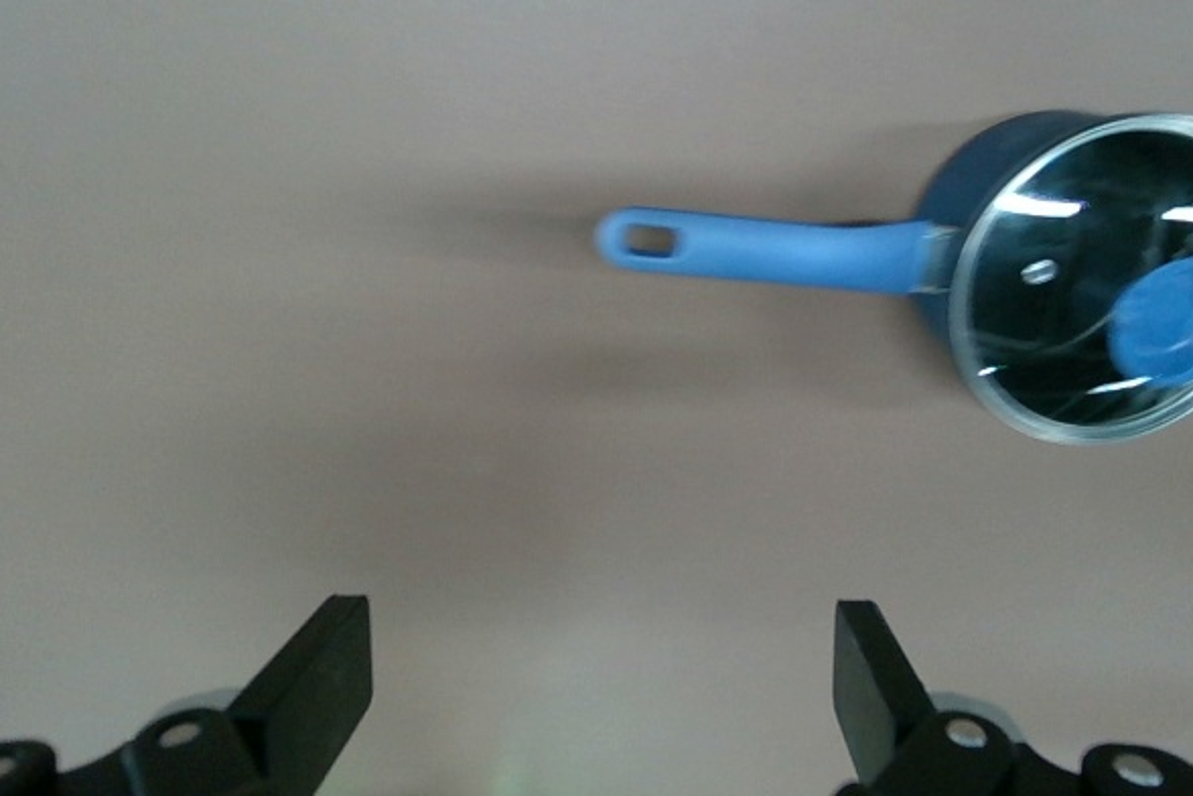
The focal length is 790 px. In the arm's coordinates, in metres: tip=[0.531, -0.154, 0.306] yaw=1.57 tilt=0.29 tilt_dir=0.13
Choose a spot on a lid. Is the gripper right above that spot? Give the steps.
Lid: at (1179, 309)
Going straight down, the gripper lands at: (614, 228)
Gap right in the image ~ 0.249 m
Gap up in the image ~ -0.010 m
Image right, in the arm's axes = (cos(yaw), sin(yaw)) = (cos(1.57), sin(1.57)) = (0.001, 1.000)
Image up, in the arm's axes = (-sin(yaw), cos(yaw)) = (-1.000, 0.001)
Move = gap right * image right + gap up * image up = 0.249 * (0.001, 1.000) + (-0.010) * (-1.000, 0.001) = (0.010, 0.249) m
Target = tip + move = (0.531, -0.154) + (0.010, 0.249) = (0.541, 0.095) m
Length of the move = sqrt(0.010**2 + 0.249**2) = 0.249 m
Lined up (within 0.02 m)? 0.249 >= 0.02, so no
